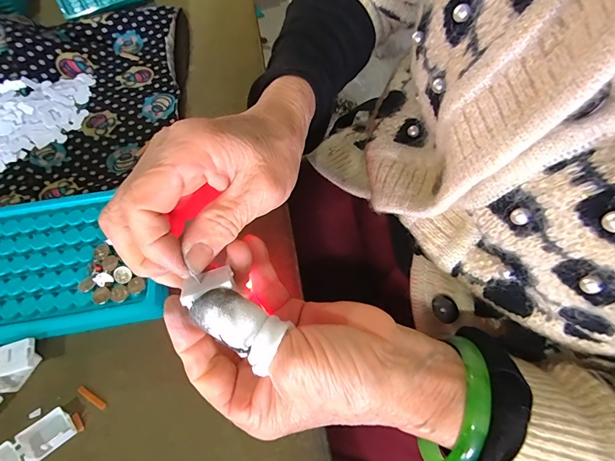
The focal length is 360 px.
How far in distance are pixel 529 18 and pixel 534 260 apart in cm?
10.6

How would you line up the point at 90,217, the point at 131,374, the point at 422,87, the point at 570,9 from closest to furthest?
the point at 570,9 → the point at 422,87 → the point at 131,374 → the point at 90,217

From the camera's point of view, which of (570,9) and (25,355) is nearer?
(570,9)

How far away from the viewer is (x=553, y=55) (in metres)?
0.140

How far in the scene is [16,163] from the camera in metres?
0.313

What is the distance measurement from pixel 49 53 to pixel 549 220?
437mm

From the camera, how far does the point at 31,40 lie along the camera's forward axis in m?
0.348

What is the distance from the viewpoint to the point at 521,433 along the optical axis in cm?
17.6

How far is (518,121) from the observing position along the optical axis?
151 millimetres

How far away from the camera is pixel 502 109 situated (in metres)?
0.159

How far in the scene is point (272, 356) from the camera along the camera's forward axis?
167 millimetres

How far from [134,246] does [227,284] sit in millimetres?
50

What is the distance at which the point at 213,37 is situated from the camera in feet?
1.330

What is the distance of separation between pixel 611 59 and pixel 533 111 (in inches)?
1.16

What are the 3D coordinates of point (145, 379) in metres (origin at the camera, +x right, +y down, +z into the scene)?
(-0.108, 0.100, 0.241)

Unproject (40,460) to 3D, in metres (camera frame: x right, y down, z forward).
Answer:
(-0.159, 0.137, 0.216)

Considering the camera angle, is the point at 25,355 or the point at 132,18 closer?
the point at 25,355

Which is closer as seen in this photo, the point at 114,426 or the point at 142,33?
the point at 114,426

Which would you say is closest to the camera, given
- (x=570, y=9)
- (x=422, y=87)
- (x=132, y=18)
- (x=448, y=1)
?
(x=570, y=9)

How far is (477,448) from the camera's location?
0.180 metres

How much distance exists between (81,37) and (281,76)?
27.7 cm

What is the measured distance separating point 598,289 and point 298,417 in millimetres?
146

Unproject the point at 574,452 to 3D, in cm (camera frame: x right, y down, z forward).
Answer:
(13.4, 11.1, 18.1)
